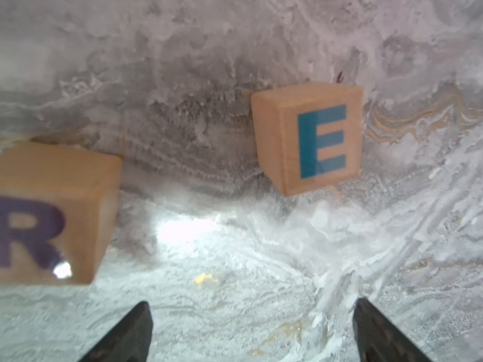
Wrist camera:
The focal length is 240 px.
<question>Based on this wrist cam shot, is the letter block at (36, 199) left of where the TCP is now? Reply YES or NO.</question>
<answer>YES</answer>
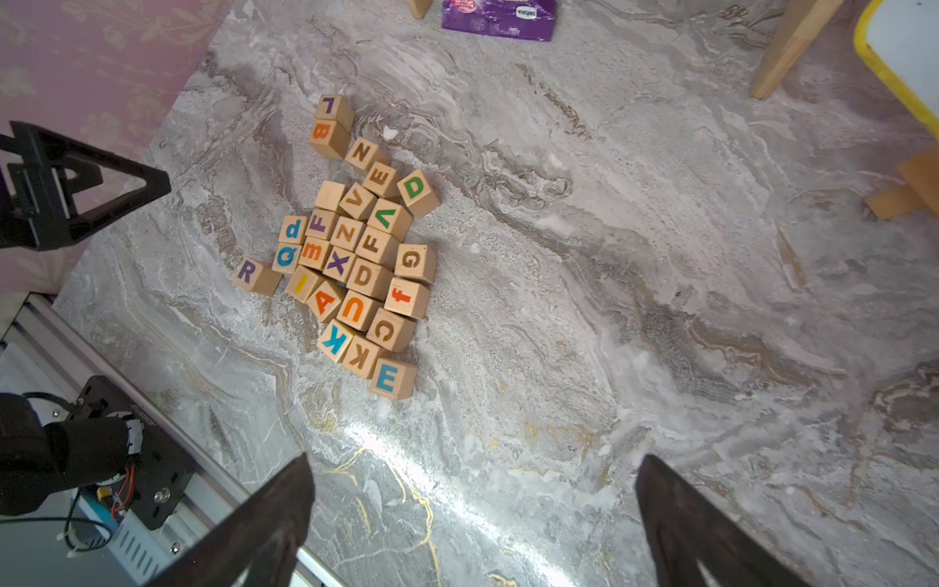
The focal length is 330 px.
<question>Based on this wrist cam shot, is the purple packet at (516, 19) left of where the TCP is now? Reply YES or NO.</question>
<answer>NO</answer>
